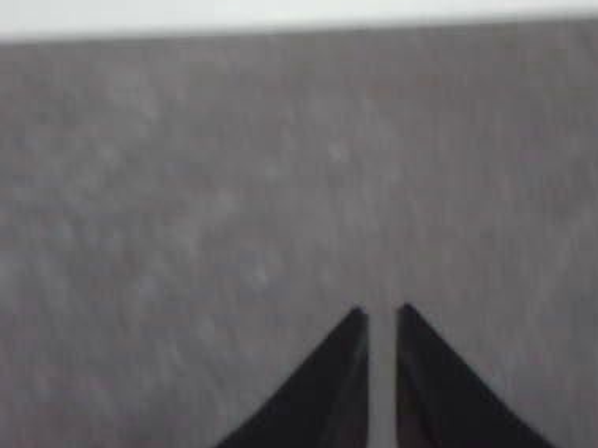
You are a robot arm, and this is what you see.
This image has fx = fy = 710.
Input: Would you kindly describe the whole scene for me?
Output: The photo is blurry and mostly filled by a plain, mottled grey surface. Two dark gripper fingers reach in from the bottom edge, with a narrow gap between their tips. A bright white strip runs along the top, and no separate objects can be made out on the grey surface.
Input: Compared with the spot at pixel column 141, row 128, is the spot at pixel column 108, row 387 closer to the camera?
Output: yes
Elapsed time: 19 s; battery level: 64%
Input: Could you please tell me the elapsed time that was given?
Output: The elapsed time given is 19 s.
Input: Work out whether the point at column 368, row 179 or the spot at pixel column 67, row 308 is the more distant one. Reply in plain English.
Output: Measured from the camera, the farther of the point at column 368, row 179 and the spot at pixel column 67, row 308 is the point at column 368, row 179.
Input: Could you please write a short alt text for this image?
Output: A blurry view of a mottled grey surface with two dark gripper fingers at the bottom and a bright strip along the top.
